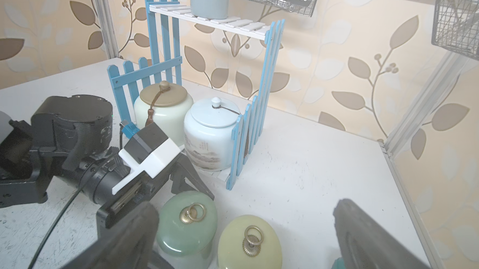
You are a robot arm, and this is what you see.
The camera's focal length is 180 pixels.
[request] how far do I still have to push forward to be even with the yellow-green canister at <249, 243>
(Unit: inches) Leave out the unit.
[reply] 2.6
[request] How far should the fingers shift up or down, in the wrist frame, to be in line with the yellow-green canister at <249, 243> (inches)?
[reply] 5.6 down
